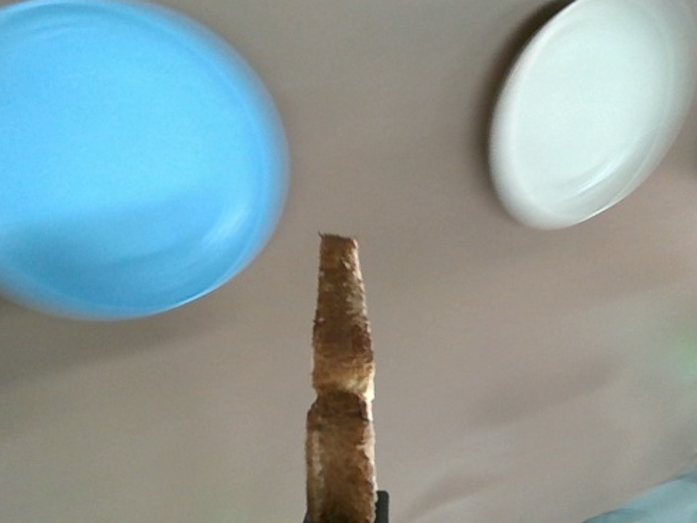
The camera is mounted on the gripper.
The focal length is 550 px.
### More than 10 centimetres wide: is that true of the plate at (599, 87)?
Yes.

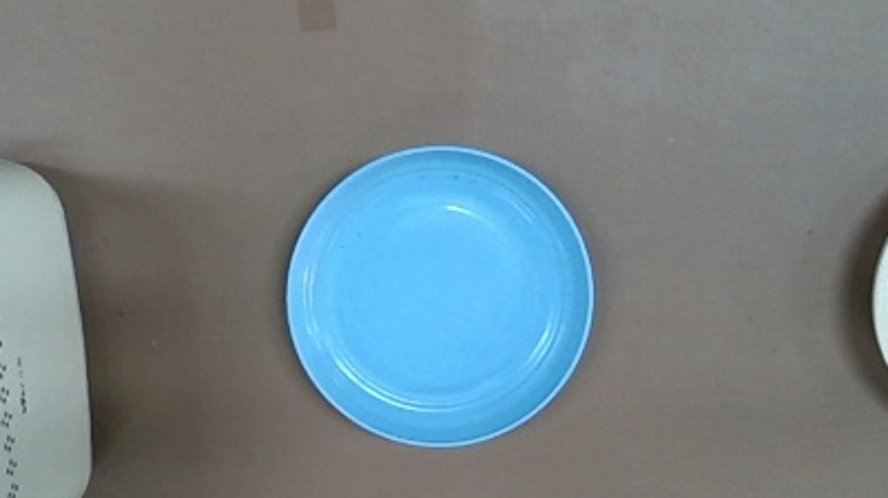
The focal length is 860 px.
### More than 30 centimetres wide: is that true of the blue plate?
No.

